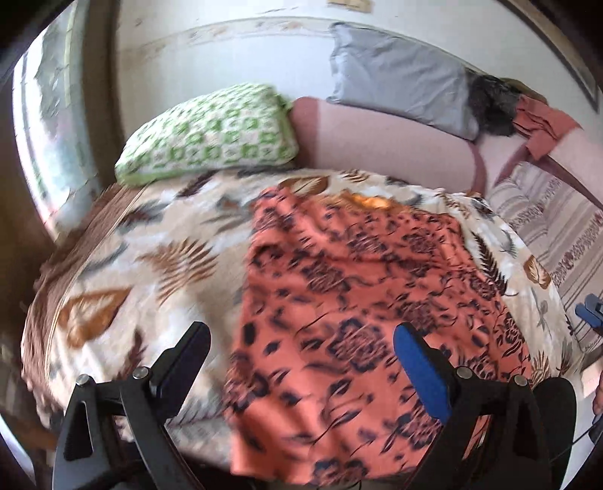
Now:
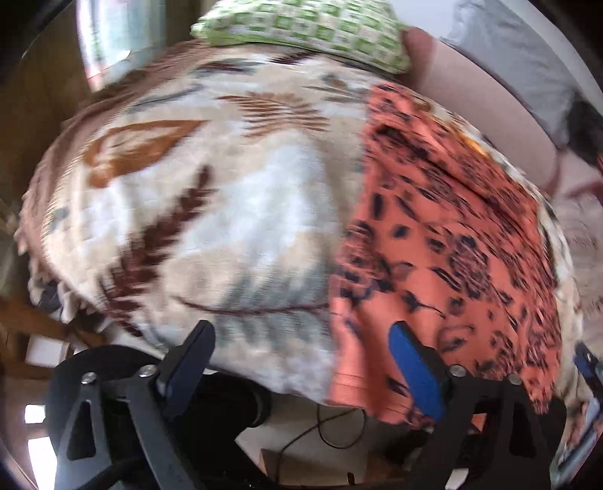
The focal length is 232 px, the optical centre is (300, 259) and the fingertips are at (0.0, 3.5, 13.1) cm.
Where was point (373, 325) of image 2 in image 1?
[257, 421]
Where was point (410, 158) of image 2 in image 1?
[290, 264]
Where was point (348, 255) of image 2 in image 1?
[230, 378]
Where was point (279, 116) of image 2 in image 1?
[178, 270]
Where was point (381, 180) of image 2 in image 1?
[254, 307]
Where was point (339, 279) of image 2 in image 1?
[227, 396]
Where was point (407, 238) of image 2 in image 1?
[280, 349]
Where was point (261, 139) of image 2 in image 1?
[166, 300]
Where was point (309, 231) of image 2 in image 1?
[202, 368]
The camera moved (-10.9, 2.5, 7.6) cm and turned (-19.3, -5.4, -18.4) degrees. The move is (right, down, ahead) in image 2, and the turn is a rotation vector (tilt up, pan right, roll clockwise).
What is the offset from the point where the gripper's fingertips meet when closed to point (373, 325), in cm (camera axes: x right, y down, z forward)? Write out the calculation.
Match in image 1: (257, 421)
Lens distortion: too large to triangulate
Depth ≈ 14.8 cm
Right of the camera ≈ 5.0 cm
Down from the camera ≈ 4.5 cm
From the fingertips = (right, down, depth) - fingertips = (5.0, 4.5, 14.8) - (0.0, 3.5, 13.1) = (5.0, 1.0, 1.7) cm
Between the fingers? no
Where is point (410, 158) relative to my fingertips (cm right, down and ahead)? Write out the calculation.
Match in image 1: (290, 264)
Lens distortion: too large to triangulate
Depth ≈ 25.7 cm
Right of the camera ≈ 14.3 cm
Down from the camera ≈ -13.1 cm
From the fingertips = (right, down, depth) - fingertips = (14.3, -13.1, 25.7) - (0.0, 3.5, 13.1) = (14.3, -16.6, 12.6) cm
Between the fingers? no
